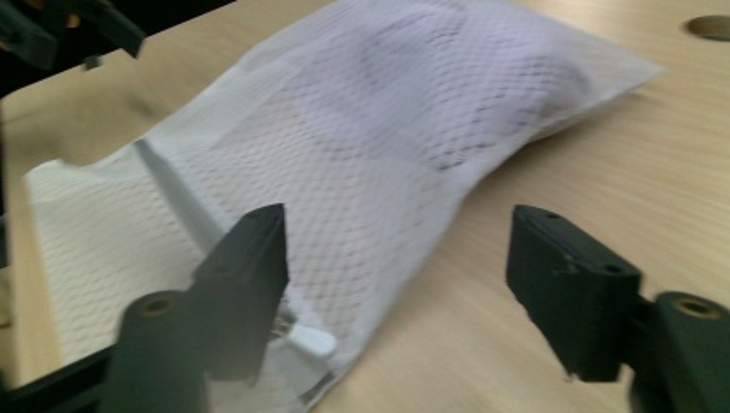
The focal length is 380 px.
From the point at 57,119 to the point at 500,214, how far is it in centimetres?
44.4

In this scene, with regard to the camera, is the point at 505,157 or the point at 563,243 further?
the point at 505,157

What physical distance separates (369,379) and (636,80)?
23.7cm

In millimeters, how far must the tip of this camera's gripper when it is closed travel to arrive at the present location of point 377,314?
73

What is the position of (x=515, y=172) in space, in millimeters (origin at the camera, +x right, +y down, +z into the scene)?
(91, -20, 226)

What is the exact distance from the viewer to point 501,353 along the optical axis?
15.8cm

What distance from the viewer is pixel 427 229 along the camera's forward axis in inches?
7.21

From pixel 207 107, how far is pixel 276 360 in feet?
0.734

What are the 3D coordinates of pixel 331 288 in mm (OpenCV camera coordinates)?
(-16, 40, 183)

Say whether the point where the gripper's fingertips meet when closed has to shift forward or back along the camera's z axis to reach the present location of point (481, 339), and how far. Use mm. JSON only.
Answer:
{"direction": "forward", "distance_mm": 51}

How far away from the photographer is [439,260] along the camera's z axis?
7.66 inches

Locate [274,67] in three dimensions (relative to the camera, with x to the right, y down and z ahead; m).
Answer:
(-0.072, -0.111, 0.300)

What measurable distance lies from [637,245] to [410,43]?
0.536 ft

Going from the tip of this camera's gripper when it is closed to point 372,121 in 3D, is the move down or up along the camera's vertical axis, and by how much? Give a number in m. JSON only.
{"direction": "up", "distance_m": 0.060}

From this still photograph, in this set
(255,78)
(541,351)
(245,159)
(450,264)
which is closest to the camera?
(541,351)

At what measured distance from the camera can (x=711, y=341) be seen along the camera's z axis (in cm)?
5.5

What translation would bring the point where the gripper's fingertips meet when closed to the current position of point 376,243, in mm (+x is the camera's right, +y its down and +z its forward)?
(-3, 13, 80)

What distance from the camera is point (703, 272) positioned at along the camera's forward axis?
0.164 meters

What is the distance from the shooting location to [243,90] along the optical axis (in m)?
0.301

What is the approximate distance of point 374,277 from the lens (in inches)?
7.17

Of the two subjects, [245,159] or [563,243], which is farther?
[245,159]

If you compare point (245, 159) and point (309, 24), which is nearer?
point (245, 159)

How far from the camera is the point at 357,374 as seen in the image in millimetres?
162

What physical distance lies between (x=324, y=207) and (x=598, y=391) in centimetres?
15.2

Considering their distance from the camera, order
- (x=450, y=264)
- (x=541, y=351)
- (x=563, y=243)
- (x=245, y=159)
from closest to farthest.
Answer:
(x=563, y=243)
(x=541, y=351)
(x=450, y=264)
(x=245, y=159)

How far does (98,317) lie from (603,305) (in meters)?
0.221

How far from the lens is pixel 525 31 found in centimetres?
20.9
